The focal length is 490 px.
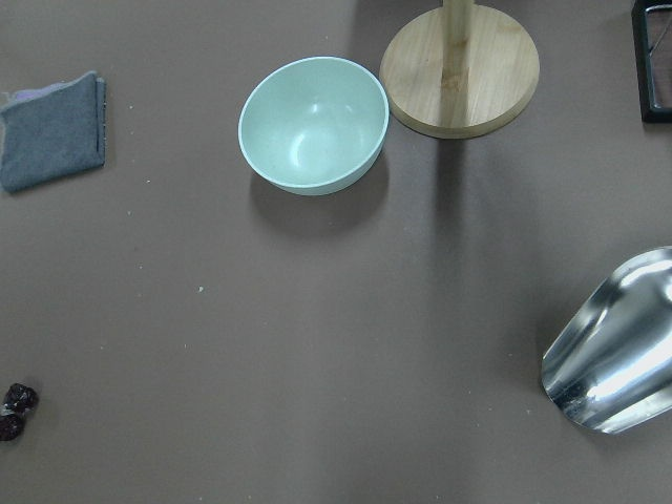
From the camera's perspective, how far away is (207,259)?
0.459 meters

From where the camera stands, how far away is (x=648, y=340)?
34.0 centimetres

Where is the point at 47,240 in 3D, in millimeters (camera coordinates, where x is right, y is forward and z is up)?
(-300, 503, 10)

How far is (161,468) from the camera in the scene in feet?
1.318

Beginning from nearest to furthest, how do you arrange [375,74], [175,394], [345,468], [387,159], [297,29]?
[345,468] < [175,394] < [387,159] < [375,74] < [297,29]

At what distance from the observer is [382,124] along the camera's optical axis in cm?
41.7

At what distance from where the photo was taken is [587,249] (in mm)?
394

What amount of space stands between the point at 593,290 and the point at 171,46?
508 mm

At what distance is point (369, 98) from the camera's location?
0.436 metres

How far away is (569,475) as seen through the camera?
1.129ft

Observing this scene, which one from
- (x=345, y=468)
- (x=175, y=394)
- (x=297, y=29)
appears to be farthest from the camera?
(x=297, y=29)

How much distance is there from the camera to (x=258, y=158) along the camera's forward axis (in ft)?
1.426

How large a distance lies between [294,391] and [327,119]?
0.835 feet

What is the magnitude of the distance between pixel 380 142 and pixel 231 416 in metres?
0.259

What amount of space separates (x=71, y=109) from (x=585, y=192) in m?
0.536

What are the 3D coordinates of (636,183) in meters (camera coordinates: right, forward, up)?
(0.250, 0.404, 0.056)

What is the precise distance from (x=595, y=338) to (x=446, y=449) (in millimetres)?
136

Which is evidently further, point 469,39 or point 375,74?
point 375,74

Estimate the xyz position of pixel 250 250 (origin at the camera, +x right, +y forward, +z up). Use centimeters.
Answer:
(-8.1, 45.3, 0.0)

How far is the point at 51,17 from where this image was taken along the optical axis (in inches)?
24.43

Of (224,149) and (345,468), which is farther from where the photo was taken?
(224,149)

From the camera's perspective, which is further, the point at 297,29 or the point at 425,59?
the point at 297,29

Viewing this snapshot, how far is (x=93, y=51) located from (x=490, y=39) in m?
0.457
